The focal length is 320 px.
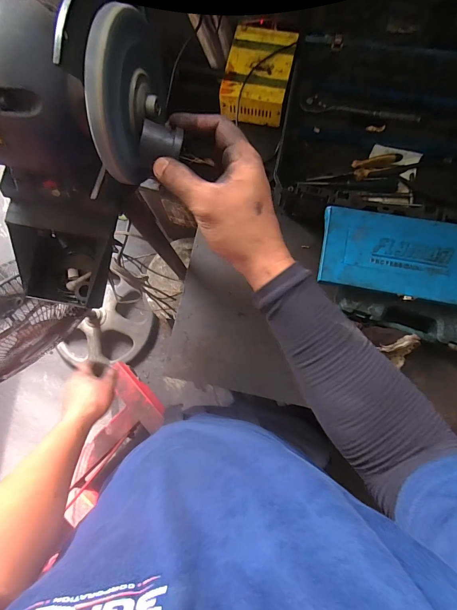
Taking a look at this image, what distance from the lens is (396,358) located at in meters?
0.627

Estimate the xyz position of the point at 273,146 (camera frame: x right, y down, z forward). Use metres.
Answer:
(0.101, -0.356, 0.716)

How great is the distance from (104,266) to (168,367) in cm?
29.3

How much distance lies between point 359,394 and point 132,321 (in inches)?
49.77

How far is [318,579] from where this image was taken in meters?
0.187

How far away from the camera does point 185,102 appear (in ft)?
3.789

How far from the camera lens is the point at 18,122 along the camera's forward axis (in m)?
0.277

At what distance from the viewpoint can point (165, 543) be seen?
0.710 feet

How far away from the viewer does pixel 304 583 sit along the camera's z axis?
0.605 ft

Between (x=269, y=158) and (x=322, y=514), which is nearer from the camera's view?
(x=322, y=514)

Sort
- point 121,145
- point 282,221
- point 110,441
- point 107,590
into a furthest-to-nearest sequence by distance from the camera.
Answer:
point 110,441 → point 282,221 → point 121,145 → point 107,590

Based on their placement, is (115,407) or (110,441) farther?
(115,407)

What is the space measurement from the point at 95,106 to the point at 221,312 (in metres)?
0.462

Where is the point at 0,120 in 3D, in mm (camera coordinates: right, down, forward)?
(-195, -158, 273)

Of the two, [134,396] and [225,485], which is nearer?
[225,485]

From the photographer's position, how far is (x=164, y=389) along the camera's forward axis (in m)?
1.434

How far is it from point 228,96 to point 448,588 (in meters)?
0.795

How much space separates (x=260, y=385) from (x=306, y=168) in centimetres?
49.7

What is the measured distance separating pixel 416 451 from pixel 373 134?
64.3 centimetres

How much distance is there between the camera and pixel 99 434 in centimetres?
121.4

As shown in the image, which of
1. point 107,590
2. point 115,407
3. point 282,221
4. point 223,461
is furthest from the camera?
point 115,407

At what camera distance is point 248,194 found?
0.276m

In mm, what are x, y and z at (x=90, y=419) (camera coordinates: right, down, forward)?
(-226, 187, 520)
